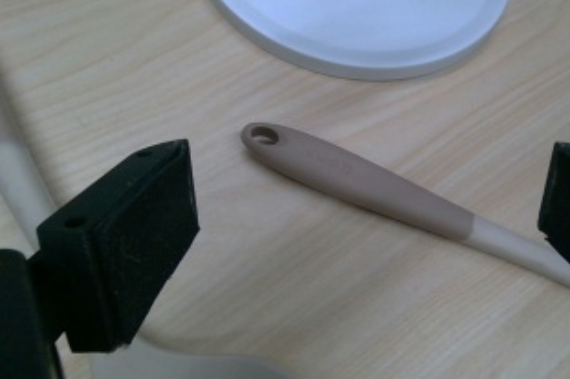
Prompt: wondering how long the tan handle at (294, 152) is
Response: 11.8 centimetres.

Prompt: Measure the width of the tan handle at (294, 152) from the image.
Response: 2.2 centimetres.

